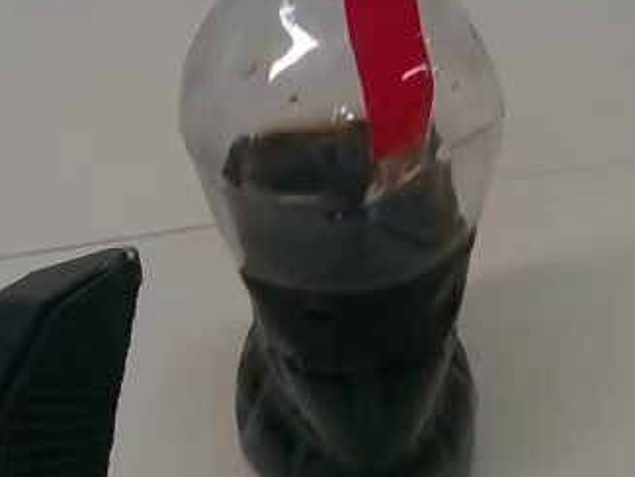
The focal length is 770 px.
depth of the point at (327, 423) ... 6.6 in.
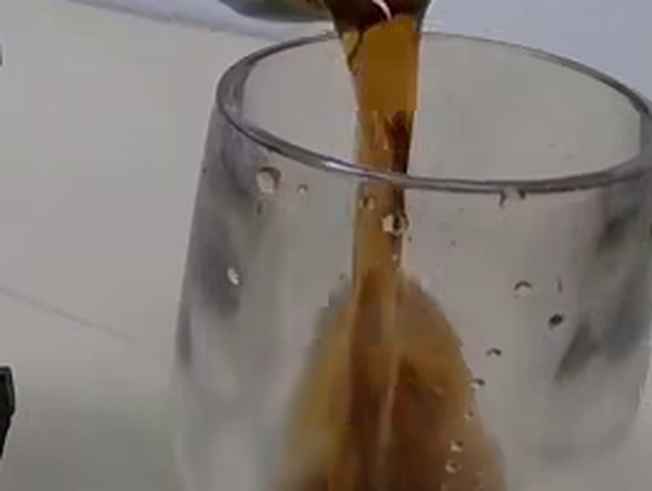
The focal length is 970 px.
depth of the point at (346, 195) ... 4.7 in.
